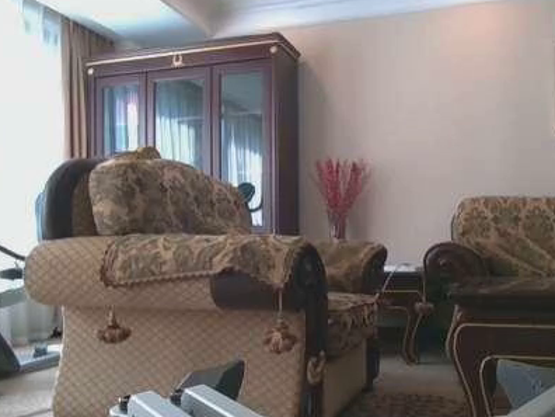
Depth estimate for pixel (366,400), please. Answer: about 7 feet
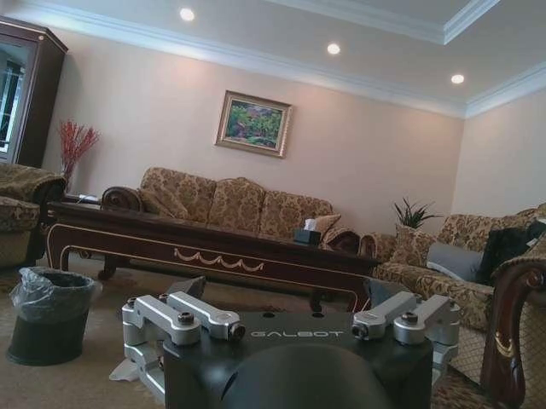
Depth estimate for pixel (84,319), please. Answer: about 4 feet
